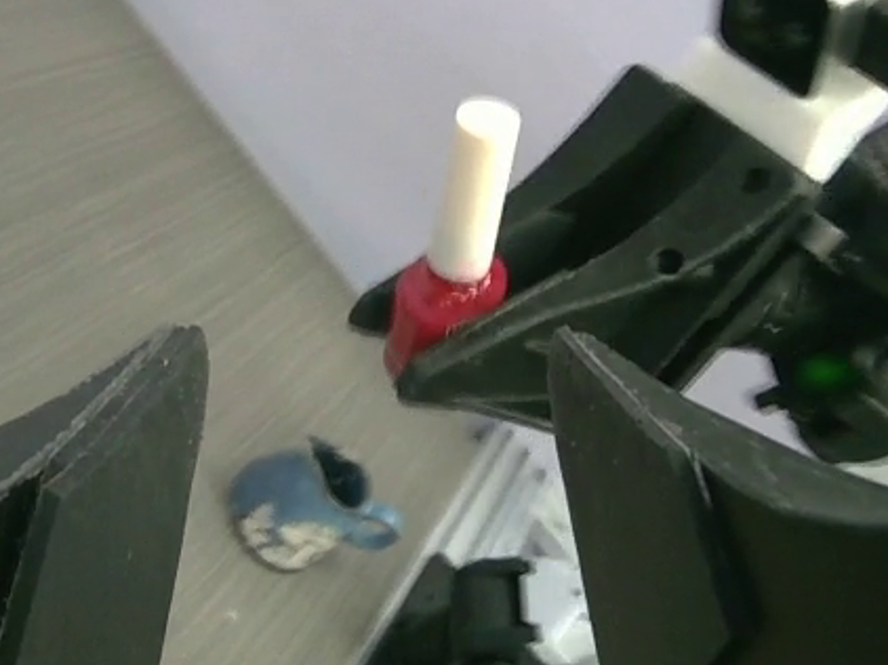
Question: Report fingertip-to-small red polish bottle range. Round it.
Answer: 6 centimetres away.

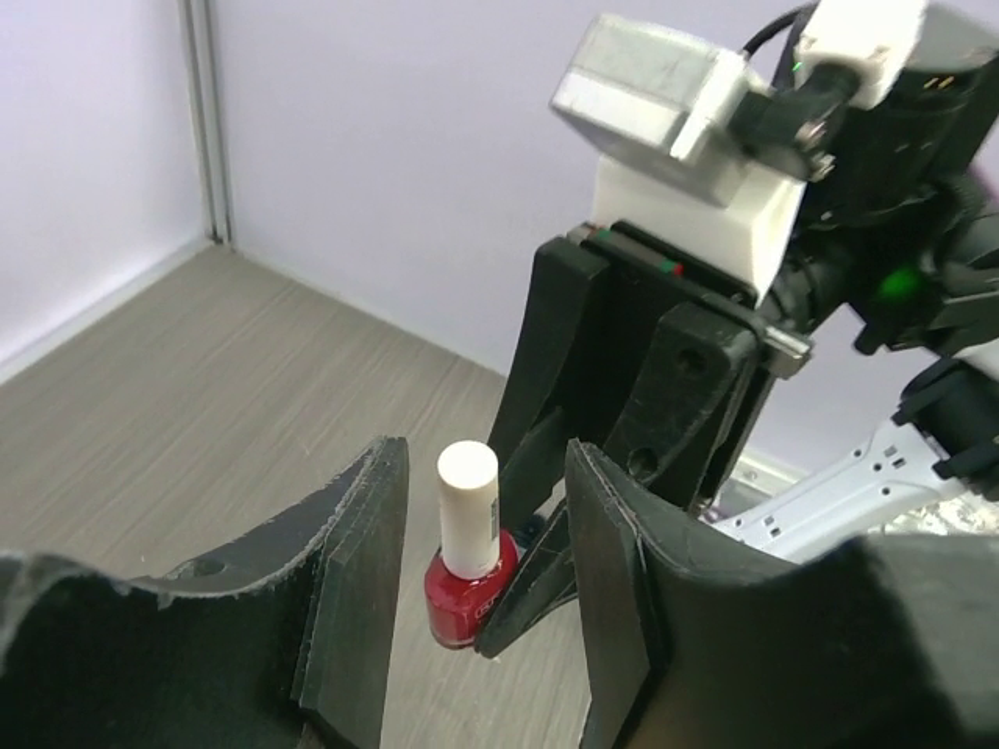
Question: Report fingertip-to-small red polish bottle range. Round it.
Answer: 4 centimetres away.

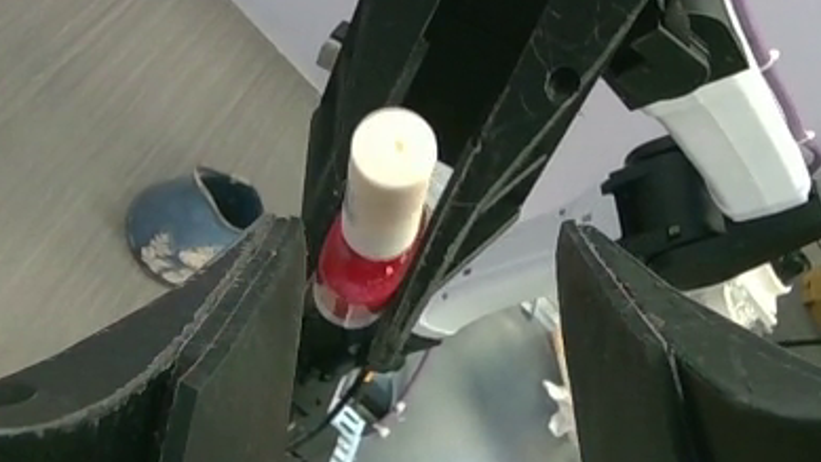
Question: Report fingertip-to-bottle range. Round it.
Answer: 3 centimetres away.

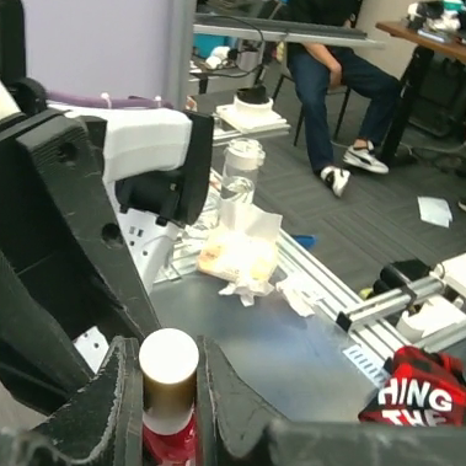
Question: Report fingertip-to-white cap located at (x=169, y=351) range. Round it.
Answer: 3 centimetres away.

